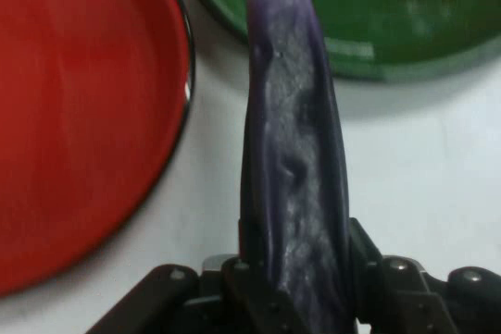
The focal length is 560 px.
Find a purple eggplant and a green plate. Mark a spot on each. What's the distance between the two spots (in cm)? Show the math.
Purple eggplant: at (294, 233), depth ≈ 16.1 cm
Green plate: at (399, 22), depth ≈ 31.6 cm
Gap across the image ≈ 12.6 cm
Depth gap = 31.6 - 16.1 = 15.5 cm
Total distance = √(gap across the image² + depth gap²) = √(12.6² + 15.5²) = 20.0 cm
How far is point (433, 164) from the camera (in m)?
0.30
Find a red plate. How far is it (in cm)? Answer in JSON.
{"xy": [44, 129], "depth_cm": 31.4}
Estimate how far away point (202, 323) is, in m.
0.13
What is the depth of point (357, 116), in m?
0.31
